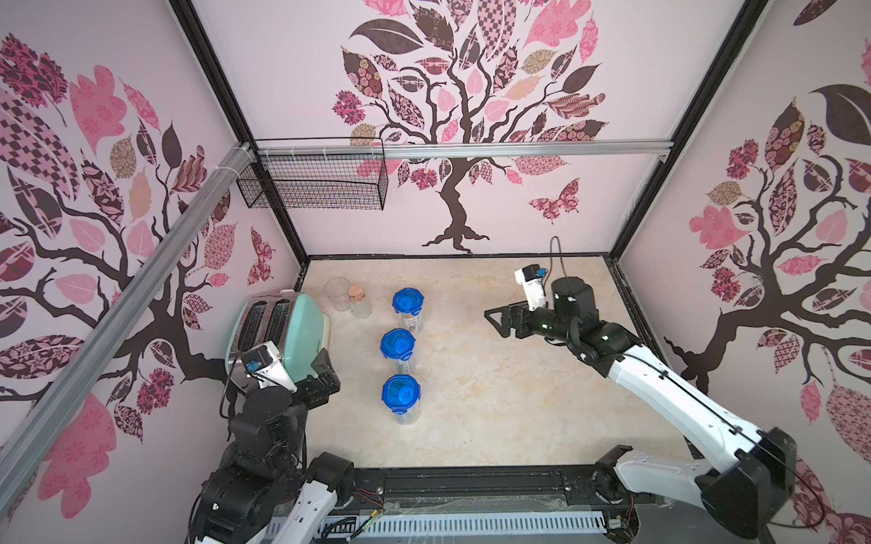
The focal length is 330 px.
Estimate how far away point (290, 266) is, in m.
1.207
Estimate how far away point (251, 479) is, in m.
0.419
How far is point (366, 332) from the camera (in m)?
1.034
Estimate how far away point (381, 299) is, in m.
1.119
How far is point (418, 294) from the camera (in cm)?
94.5
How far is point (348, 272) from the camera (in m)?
1.205
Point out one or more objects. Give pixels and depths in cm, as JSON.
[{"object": "small bottle cork lid", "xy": [356, 293], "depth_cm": 99.3}, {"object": "clear glass tumbler", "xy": [337, 289], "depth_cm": 108.8}, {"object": "far blue lid container", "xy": [409, 303], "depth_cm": 92.7}]
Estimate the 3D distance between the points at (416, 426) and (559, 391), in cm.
40.2
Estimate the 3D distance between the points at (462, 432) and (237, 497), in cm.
54.8
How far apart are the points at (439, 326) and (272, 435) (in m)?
0.661
